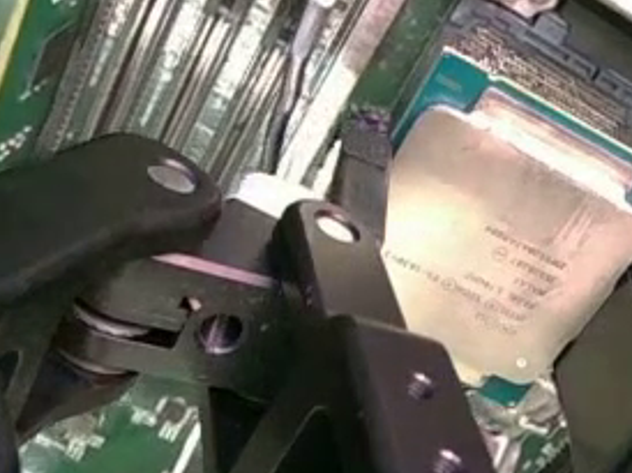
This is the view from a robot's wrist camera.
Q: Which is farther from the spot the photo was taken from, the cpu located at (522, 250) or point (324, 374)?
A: The cpu located at (522, 250) is more distant.
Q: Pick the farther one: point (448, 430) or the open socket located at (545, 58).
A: Farther: the open socket located at (545, 58)
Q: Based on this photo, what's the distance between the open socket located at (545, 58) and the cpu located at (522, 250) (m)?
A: I get 0.031 meters.
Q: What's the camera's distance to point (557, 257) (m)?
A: Roughly 0.144 meters.
